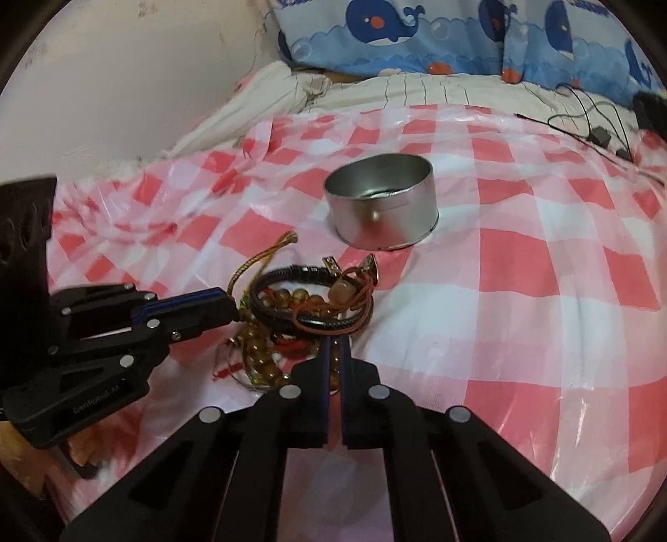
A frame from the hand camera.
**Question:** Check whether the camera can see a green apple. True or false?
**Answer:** False

**Question:** Depth reading at the spot at pixel (517,299)?
**Answer:** 12.3 cm

